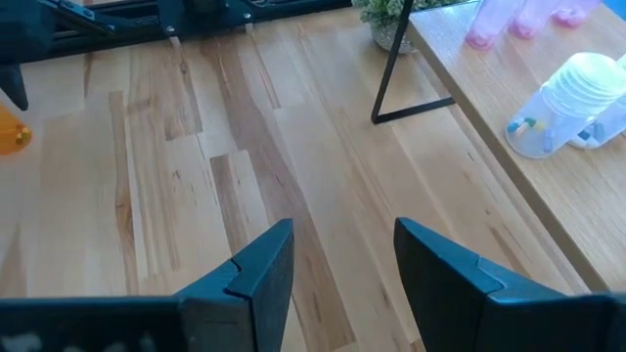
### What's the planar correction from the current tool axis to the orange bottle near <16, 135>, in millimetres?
Aligning the claw with the orange bottle near <16, 135> in gripper coordinates takes 348 mm to the left and 24 mm down.

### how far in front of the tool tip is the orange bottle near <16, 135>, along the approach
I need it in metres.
Estimated 0.246 m.

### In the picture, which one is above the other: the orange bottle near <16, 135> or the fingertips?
In the picture, the orange bottle near <16, 135> is above the fingertips.

